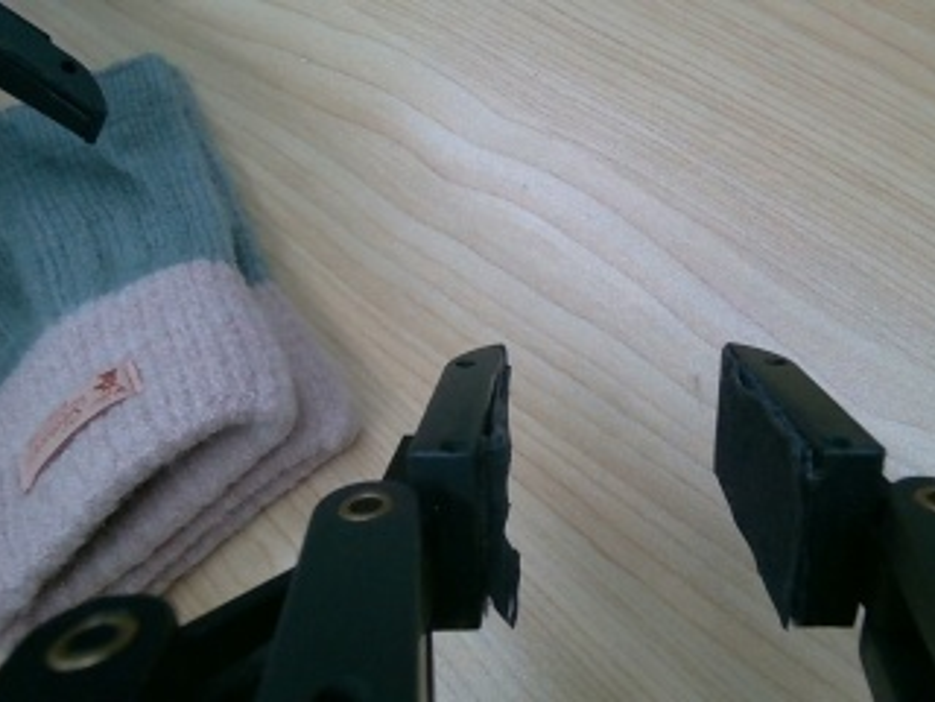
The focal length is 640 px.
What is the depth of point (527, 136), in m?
0.193
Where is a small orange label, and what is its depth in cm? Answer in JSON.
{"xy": [115, 384], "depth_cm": 13.2}
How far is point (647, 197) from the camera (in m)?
0.182
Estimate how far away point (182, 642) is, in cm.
5.7
